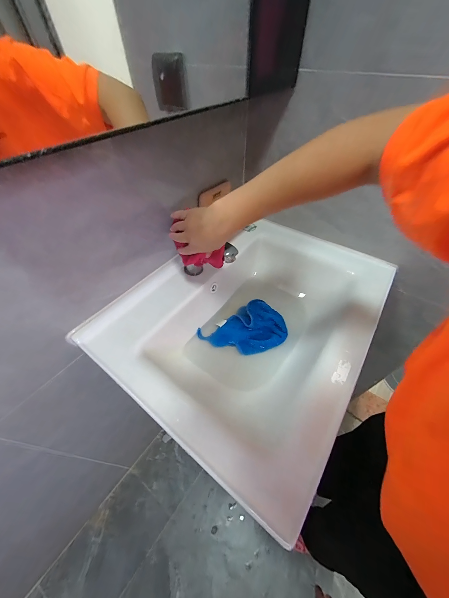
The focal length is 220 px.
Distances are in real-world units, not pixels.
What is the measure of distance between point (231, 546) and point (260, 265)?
3.436 ft

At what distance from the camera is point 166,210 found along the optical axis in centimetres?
49.9

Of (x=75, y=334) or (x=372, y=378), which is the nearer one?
(x=75, y=334)

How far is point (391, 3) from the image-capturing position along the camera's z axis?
1.131 feet

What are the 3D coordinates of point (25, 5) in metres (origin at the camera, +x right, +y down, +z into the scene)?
(-0.702, -1.039, 0.793)

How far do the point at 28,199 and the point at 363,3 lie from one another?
0.592 m

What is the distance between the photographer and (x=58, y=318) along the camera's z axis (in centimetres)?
40.2

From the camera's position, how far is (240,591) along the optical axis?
77.0 cm

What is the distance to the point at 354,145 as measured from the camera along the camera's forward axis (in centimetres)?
23.0

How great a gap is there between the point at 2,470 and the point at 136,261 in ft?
1.638

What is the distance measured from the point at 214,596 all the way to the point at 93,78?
1461 mm

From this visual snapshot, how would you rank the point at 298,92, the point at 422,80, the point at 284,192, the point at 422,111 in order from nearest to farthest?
the point at 422,111 → the point at 284,192 → the point at 422,80 → the point at 298,92

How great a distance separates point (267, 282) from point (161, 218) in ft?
1.077

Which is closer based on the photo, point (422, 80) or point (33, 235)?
point (33, 235)

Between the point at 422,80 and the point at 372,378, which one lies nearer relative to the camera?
the point at 422,80

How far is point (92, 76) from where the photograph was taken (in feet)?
1.304

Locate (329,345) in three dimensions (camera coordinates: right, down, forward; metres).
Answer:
(0.233, 0.103, 0.499)

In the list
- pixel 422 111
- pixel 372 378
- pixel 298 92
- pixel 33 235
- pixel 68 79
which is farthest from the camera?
pixel 372 378

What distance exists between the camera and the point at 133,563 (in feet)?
2.618

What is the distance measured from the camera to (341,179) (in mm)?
252

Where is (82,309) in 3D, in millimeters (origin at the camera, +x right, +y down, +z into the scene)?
(-277, 20, 437)

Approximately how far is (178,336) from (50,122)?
49.3 cm

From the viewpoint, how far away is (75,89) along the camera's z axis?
1.312 feet
